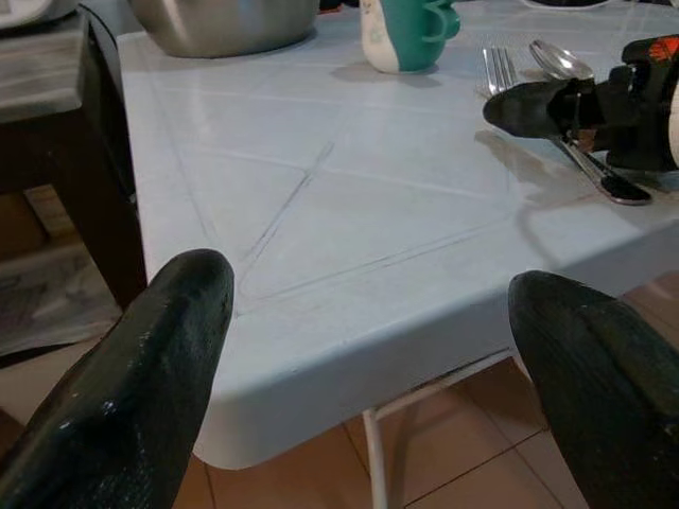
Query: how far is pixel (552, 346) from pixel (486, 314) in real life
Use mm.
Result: 91 millimetres
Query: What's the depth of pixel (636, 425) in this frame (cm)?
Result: 6.1 centimetres
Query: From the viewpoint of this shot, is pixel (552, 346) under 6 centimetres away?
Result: No
